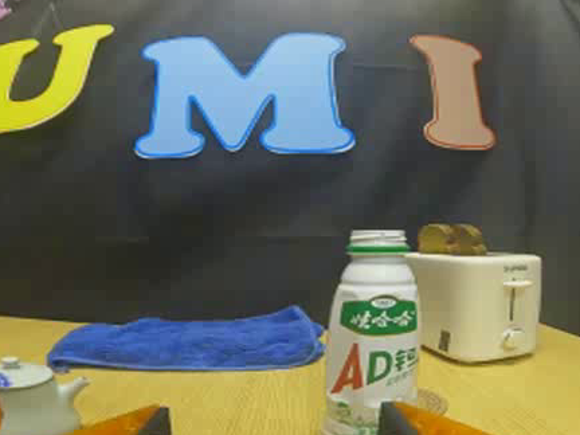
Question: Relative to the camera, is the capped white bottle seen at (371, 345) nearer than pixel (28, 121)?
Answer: yes

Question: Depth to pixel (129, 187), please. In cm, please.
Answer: 63.7cm

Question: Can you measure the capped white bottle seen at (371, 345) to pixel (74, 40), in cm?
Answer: 80.3cm

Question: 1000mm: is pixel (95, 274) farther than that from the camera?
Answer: no

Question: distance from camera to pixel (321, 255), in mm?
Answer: 650mm

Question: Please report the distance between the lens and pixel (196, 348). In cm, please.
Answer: 44.7cm

